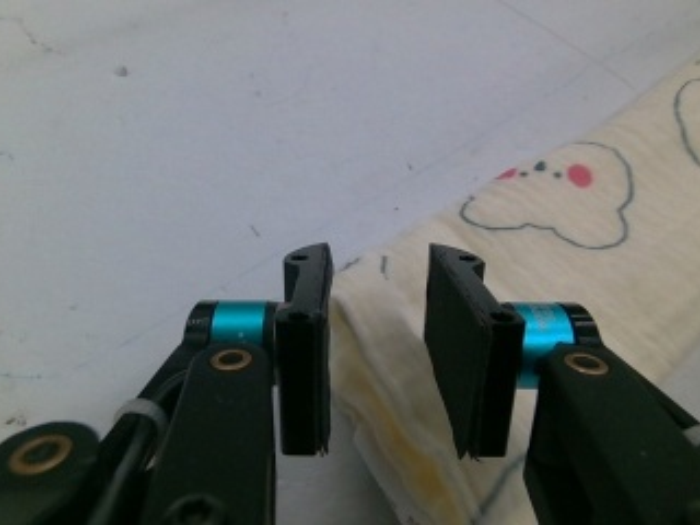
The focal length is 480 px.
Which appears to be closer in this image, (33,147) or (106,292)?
(106,292)

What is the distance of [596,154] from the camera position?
0.144 m

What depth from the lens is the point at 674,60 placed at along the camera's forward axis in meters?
0.246

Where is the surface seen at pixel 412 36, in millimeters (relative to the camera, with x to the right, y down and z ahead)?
(30, -111, 233)

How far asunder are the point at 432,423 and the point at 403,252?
41 millimetres

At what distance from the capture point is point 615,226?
0.124 metres

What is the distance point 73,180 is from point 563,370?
0.541 ft

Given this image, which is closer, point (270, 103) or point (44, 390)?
point (44, 390)

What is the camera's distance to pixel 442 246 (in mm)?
99

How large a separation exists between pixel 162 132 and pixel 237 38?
6.9 centimetres

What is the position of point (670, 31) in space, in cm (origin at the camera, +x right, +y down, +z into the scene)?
(17.4, -12.5, 26.2)

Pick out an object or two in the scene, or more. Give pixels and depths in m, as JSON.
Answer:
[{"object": "cloth", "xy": [637, 219], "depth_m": 0.126}]

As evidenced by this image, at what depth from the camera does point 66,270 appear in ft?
0.471

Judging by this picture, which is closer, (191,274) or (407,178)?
(191,274)

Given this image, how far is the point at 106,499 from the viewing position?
0.052 m

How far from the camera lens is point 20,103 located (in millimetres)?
181

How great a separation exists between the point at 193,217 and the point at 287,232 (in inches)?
1.28

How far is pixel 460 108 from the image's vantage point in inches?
8.12
